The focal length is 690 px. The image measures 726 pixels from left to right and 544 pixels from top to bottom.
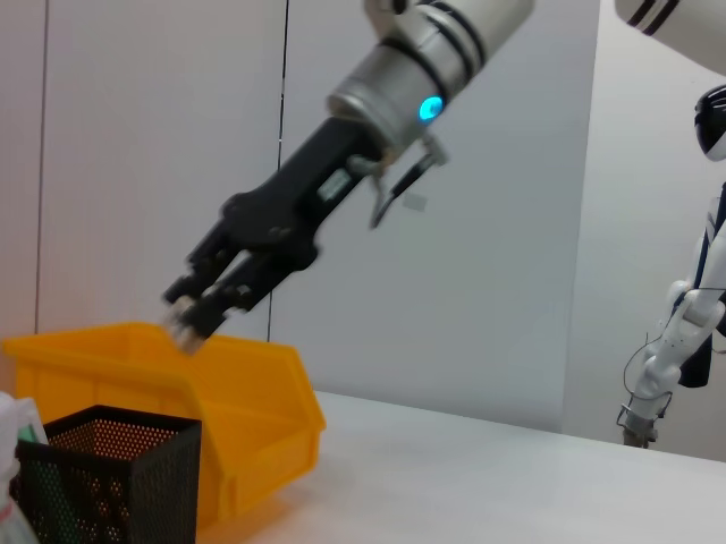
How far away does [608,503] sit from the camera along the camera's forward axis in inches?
23.68

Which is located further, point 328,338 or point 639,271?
point 639,271

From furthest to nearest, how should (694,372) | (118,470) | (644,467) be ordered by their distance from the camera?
(694,372)
(644,467)
(118,470)

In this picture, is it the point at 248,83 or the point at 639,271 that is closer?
the point at 248,83

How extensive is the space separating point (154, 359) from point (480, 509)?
314 mm

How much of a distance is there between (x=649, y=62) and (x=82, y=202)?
6.842ft

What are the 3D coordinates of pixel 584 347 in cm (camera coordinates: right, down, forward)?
(76.5, 24.2, 231.8)

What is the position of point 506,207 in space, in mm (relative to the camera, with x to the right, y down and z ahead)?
(183, -82, 838)

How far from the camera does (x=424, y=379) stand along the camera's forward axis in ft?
2.89

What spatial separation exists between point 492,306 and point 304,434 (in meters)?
0.38

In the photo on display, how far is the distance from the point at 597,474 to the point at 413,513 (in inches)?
8.81

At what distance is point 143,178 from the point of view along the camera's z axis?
2.282 ft

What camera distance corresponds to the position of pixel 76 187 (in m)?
0.62

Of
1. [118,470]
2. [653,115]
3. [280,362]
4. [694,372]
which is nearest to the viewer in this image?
[118,470]

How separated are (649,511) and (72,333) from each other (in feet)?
1.67

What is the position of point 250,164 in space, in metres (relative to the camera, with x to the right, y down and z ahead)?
(-0.134, -0.140, 0.879)

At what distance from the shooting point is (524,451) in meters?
0.73

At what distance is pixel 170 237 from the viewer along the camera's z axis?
74.4cm

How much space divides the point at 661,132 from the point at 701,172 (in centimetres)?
17.7

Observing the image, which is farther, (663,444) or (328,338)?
(663,444)

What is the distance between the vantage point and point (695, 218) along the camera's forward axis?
2.20m

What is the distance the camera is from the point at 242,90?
84.8 centimetres

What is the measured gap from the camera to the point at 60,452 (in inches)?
13.40
